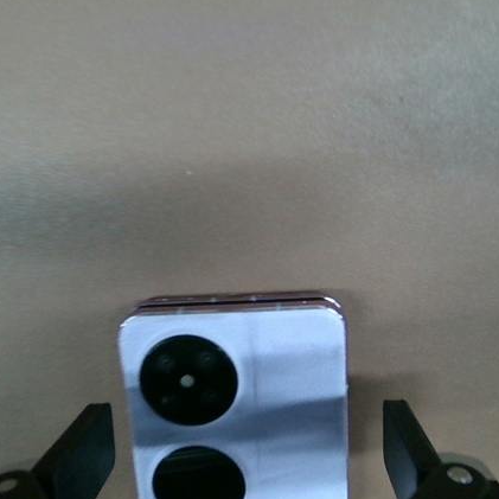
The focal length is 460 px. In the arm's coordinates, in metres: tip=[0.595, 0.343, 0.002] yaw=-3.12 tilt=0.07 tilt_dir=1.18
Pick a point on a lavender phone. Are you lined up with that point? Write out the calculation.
Lavender phone: pixel (235, 413)
Spot straight below the gripper: (248, 409)
Gap right in the image ≈ -0.003 m
Gap up in the image ≈ 0.008 m
Image right, in the arm's axes = (cos(yaw), sin(yaw)) = (cos(-3.12), sin(-3.12)) = (-1.000, -0.022)
Image up, in the arm's axes = (-sin(yaw), cos(yaw)) = (0.022, -1.000)
Move = gap right × image right + gap up × image up = -0.003 × (-1.000, -0.022) + 0.008 × (0.022, -1.000) = (0.003, -0.008) m
Target = tip + move = (0.595, 0.343) + (0.003, -0.008) = (0.598, 0.335) m
Length of the move = √(0.003² + (-0.008)²) = 0.009 m
Lined up (within 0.02 m)? 0.009 < 0.02, so yes
